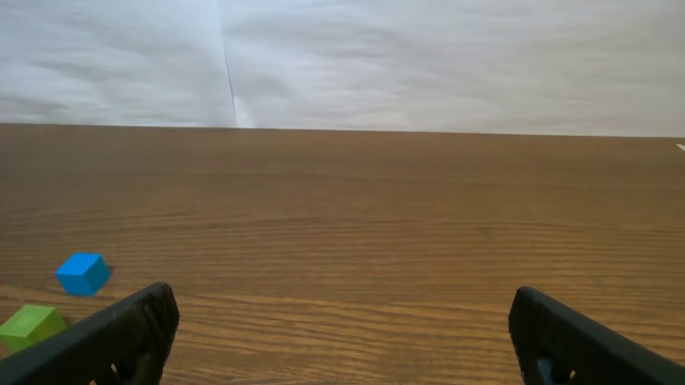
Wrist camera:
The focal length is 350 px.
Input: Based on the hand-eye camera, up or down to aim at the green cube @ <36, 322>?
Output: down
Input: How far ahead of the fingertips, along the gripper's axis, is the green cube @ <36, 322>, in millimeters?
Output: 107
Input: whats the distance gripper tips -> the blue cube @ <81, 273>
[millimeters]
Output: 311
